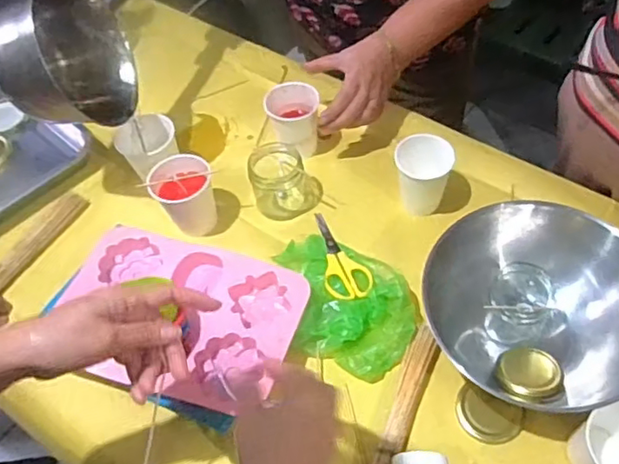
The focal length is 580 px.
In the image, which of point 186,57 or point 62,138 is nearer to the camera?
point 62,138

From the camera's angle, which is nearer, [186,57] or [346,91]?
[346,91]

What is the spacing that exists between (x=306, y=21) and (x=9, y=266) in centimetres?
58.5

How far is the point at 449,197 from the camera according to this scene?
2.461ft

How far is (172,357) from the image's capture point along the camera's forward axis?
47.9cm

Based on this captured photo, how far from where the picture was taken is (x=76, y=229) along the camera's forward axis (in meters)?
0.784

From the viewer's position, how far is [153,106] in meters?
0.894

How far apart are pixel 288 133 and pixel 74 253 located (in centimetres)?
31.1

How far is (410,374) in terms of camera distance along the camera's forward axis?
23.72 inches

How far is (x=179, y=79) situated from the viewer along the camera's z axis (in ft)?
2.994

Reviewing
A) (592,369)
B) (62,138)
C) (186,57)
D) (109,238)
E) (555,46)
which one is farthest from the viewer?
(555,46)

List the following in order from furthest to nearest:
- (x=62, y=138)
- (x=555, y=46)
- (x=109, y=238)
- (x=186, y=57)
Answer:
1. (x=555, y=46)
2. (x=186, y=57)
3. (x=62, y=138)
4. (x=109, y=238)

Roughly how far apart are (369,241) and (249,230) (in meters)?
0.151

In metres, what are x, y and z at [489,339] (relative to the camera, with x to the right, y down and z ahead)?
(0.206, 0.122, 0.642)

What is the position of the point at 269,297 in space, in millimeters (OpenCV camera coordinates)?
(-41, 73, 661)

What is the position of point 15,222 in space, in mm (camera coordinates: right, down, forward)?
(-358, -12, 769)

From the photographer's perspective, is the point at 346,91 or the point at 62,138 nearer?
the point at 346,91

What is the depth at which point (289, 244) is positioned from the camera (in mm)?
714

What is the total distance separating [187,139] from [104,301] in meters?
0.448

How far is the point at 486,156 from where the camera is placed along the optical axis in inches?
29.90

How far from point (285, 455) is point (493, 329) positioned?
0.341 m

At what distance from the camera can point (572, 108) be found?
723mm

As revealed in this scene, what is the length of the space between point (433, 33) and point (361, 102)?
5.39 inches
